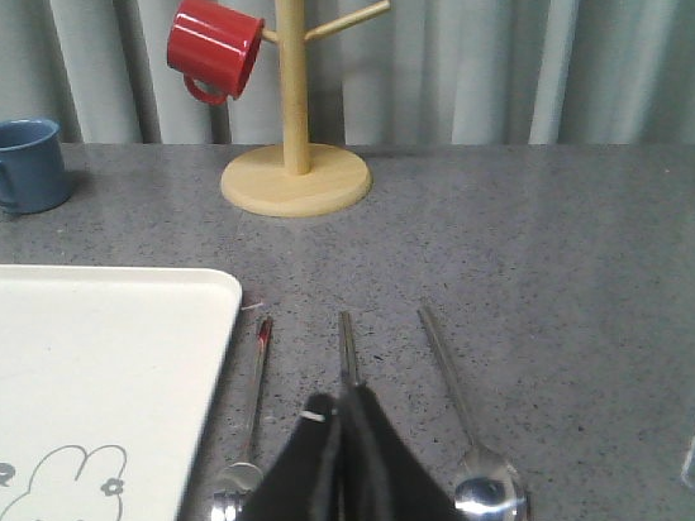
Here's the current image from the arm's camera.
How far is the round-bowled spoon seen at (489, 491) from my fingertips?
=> 23.3 centimetres.
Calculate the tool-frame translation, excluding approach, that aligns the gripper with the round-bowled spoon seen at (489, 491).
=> Right by 7.6 centimetres / down by 14.8 centimetres.
